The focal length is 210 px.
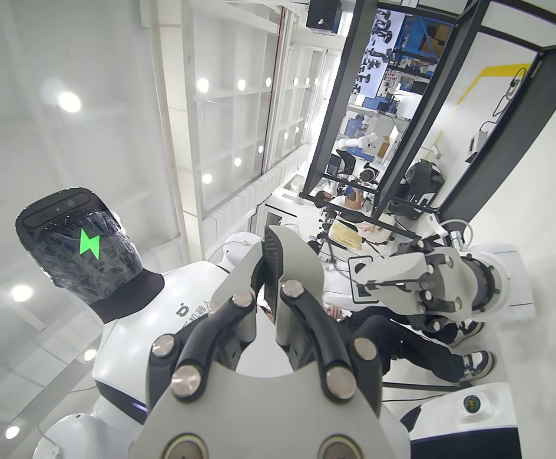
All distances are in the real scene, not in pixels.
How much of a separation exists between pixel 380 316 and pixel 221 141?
4.316 m

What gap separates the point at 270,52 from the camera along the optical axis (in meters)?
4.464

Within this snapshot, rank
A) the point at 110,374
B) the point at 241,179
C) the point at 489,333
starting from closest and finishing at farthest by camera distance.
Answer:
the point at 110,374
the point at 489,333
the point at 241,179

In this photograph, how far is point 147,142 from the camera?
10.953ft

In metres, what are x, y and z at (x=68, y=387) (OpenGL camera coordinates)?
(-3.105, -2.432, -2.893)

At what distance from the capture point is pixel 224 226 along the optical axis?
472.1cm

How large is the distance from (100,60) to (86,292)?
3.568 m

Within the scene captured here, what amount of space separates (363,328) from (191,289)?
3.076ft

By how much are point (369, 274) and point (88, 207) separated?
19.34 inches

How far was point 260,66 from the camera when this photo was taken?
14.574 feet

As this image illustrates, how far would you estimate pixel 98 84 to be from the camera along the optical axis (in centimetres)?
251.2

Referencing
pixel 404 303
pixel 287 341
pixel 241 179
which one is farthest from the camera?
pixel 241 179

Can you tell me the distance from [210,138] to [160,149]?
937 mm

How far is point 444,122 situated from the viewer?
7.740 ft

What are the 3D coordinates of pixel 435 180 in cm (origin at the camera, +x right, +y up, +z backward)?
(143.2, 41.7, -174.9)

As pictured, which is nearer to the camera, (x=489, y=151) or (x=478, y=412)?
(x=478, y=412)

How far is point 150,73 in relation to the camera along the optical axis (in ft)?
9.833

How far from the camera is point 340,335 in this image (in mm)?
73

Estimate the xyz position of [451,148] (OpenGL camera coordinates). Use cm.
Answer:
(176.6, 78.4, -192.9)

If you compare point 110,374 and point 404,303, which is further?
point 110,374

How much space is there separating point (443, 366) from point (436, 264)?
3.301 ft

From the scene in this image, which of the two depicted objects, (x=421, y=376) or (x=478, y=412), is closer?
(x=478, y=412)

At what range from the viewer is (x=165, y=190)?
3929 mm
